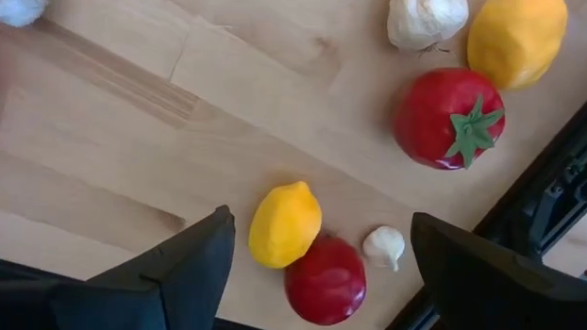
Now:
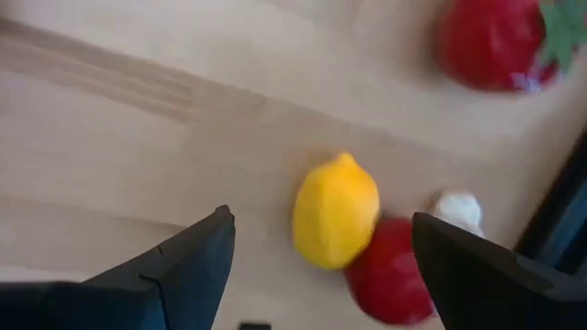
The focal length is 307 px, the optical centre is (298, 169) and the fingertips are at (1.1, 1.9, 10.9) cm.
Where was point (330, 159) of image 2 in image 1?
[290, 184]
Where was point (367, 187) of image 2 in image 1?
[313, 212]
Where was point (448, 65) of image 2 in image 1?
[394, 135]
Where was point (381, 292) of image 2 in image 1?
[308, 296]
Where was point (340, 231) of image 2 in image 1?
[284, 242]
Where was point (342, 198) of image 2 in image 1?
[291, 217]
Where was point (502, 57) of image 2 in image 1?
[428, 145]
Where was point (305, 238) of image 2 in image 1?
[257, 242]
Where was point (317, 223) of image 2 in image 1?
[268, 232]
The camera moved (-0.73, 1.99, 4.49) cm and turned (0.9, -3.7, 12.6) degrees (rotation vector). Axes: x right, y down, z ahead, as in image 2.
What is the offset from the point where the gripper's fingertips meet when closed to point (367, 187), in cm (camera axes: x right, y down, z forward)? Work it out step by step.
Same point in image 1: (313, 212)
Lens distortion: small
Corrected for the turn = (313, 212) rotated by (-0.9, 3.7, -12.6) degrees = (343, 211)
Disparity in x = 343 - 367 = -24 px
Pixels from centre = 343 - 298 = 45 px
Depth = (focal length · move right - pixels from centre · move ahead) / disparity = (307 · (-0.73) - 45 · 4.49) / (-24) = (-224.11 - 202.05) / (-24) = -426.16 / (-24) = 17.8 cm
Right of the camera = (x - centre x) · depth / focal length = (367 - 298) · 17.8 / 307 = 4.0 cm
Down from the camera = (y - centre y) · depth / focal length = (187 - 169) · 17.8 / 307 = 1.0 cm
From the fingertips = (right, down, depth) - fingertips = (4.0, 1.0, 17.8) - (1.1, 1.9, 10.9) = (2.9, -0.9, 6.9) cm
Between the fingers? no
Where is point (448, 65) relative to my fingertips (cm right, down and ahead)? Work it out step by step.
Same point in image 1: (394, 135)
Lens distortion: small
Corrected for the turn = (394, 135) rotated by (-0.9, 3.7, -12.6) degrees = (406, 116)
Disparity in y = 116 - 65 = 51 px
Pixels from centre = 116 - 169 = -53 px
Depth = (focal length · move down - pixels from centre · move ahead) / disparity = (307 · 1.99 - (-53) · 4.49) / 51 = (610.93 - (-237.97)) / 51 = 848.9 / 51 = 16.6 cm
Right of the camera = (x - centre x) · depth / focal length = (448 - 298) · 16.6 / 307 = 8.1 cm
Down from the camera = (y - centre y) · depth / focal length = (65 - 169) · 16.6 / 307 = -5.6 cm
From the fingertips = (right, down, depth) - fingertips = (8.1, -5.6, 16.6) - (1.1, 1.9, 10.9) = (7.0, -7.5, 5.7) cm
Between the fingers? no
